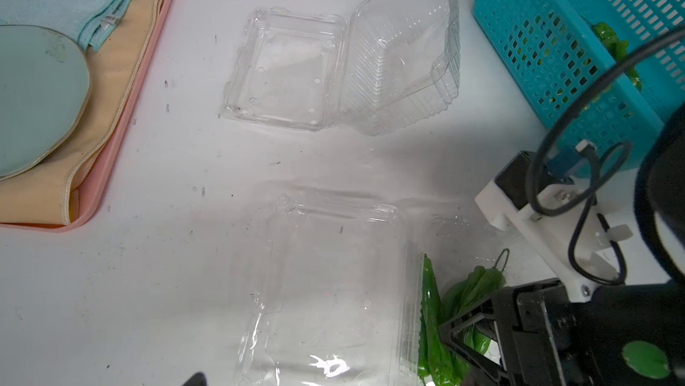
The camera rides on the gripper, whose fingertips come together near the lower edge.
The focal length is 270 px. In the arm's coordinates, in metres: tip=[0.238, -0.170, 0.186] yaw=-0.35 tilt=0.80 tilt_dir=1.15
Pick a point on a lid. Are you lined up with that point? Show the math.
Lid: pixel (322, 343)
Spot straight below the gripper: (316, 350)
Offset right in the picture ≈ 0.005 m
Offset up in the picture ≈ 0.007 m
Picture right, in the arm's axes = (cos(yaw), sin(yaw)) = (cos(-0.35), sin(-0.35)) = (0.939, -0.343)
Picture up, in the arm's axes = (-sin(yaw), cos(yaw)) = (0.343, 0.939)
Move = offset right × picture right + offset up × picture up = 0.005 × (0.939, -0.343) + 0.007 × (0.343, 0.939) = (0.007, 0.005) m
Target = tip + move = (0.238, -0.170) + (0.007, 0.005) = (0.245, -0.165) m
Length of the move = √(0.007² + 0.005²) = 0.009 m
Lined up (within 0.02 m)? 0.009 < 0.02, so yes
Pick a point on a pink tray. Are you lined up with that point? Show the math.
Pink tray: pixel (92, 187)
Spot straight below the gripper: (316, 350)
Offset right in the picture ≈ -0.237 m
Offset up in the picture ≈ 0.151 m
Picture right, in the arm's axes = (cos(yaw), sin(yaw)) = (cos(-0.35), sin(-0.35)) = (0.939, -0.343)
Picture up, in the arm's axes = (-sin(yaw), cos(yaw)) = (0.343, 0.939)
Move = offset right × picture right + offset up × picture up = -0.237 × (0.939, -0.343) + 0.151 × (0.343, 0.939) = (-0.171, 0.223) m
Target = tip + move = (0.238, -0.170) + (-0.171, 0.223) = (0.067, 0.053) m
Length of the move = √((-0.171)² + 0.223²) = 0.281 m
Lined up (within 0.02 m)? 0.281 ≥ 0.02, so no
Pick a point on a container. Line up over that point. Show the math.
Container: pixel (319, 74)
Spot straight below the gripper: (316, 350)
Offset right in the picture ≈ 0.000 m
Offset up in the picture ≈ 0.314 m
Picture right, in the arm's axes = (cos(yaw), sin(yaw)) = (cos(-0.35), sin(-0.35)) = (0.939, -0.343)
Picture up, in the arm's axes = (-sin(yaw), cos(yaw)) = (0.343, 0.939)
Move = offset right × picture right + offset up × picture up = 0.000 × (0.939, -0.343) + 0.314 × (0.343, 0.939) = (0.108, 0.295) m
Target = tip + move = (0.238, -0.170) + (0.108, 0.295) = (0.346, 0.125) m
Length of the move = √(0.108² + 0.295²) = 0.314 m
Lined up before moving (within 0.02 m)? 0.314 ≥ 0.02, so no
